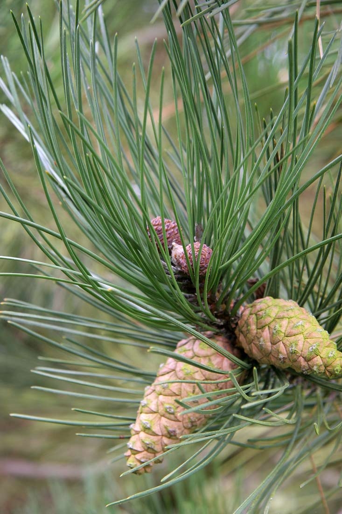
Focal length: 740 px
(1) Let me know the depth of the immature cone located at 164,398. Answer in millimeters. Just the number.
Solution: 276
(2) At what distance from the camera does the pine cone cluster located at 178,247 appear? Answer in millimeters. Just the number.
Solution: 268
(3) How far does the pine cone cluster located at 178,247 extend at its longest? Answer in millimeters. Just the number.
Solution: 27
